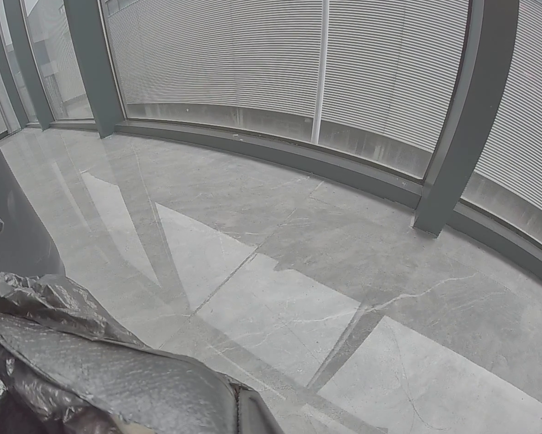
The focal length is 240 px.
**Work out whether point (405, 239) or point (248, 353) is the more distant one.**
Point (405, 239)

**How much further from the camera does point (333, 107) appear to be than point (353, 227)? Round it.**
15 cm

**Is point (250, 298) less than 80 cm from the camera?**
Yep

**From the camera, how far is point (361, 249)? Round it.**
47 cm

